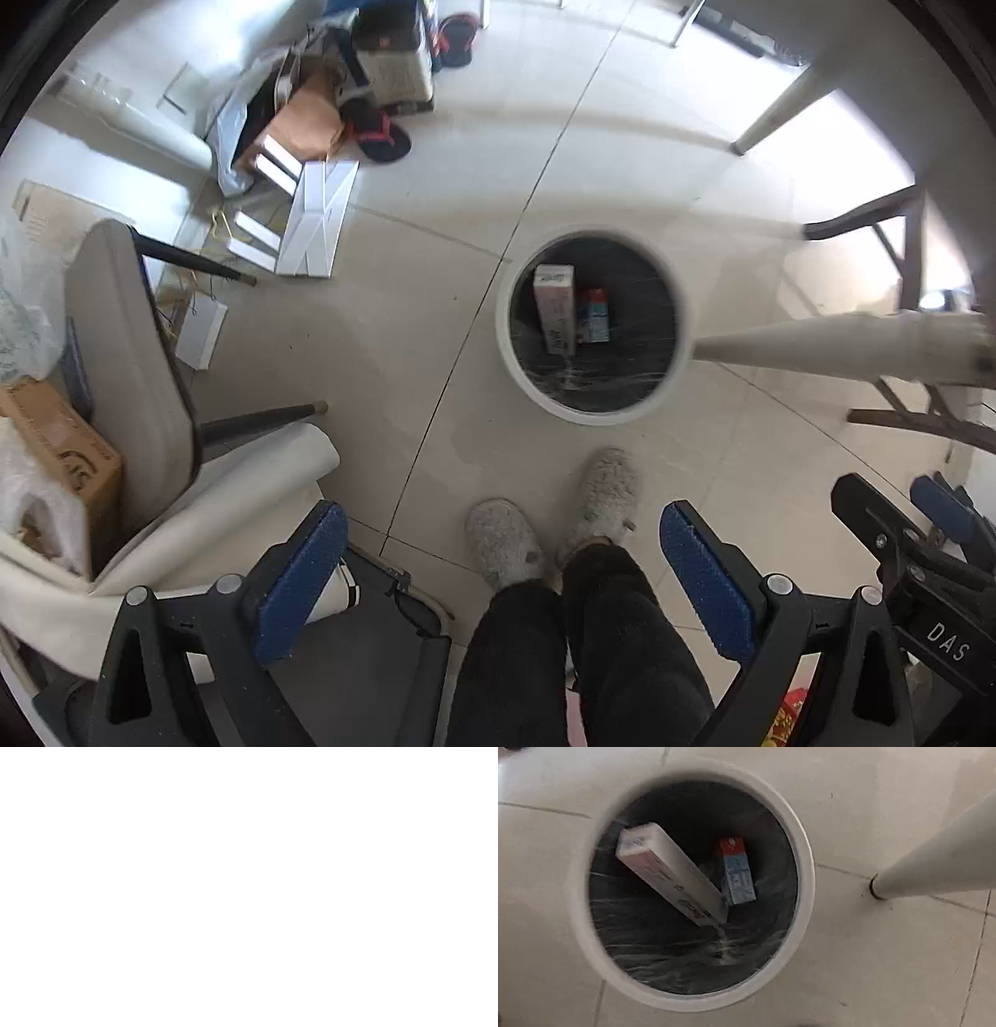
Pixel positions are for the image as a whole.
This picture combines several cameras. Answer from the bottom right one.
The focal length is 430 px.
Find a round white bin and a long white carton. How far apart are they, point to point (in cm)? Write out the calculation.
Round white bin: at (804, 915), depth ≈ 39.0 cm
Long white carton: at (672, 873), depth ≈ 47.0 cm
Offset in the image plane ≈ 14.8 cm
Depth offset = 47.0 - 39.0 = 8.0 cm
Distance = √(offset in the image plane² + depth offset²) = √(14.8² + 8.0²) = 16.8 cm
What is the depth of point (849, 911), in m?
0.641
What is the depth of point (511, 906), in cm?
67.4
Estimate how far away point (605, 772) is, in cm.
66.8
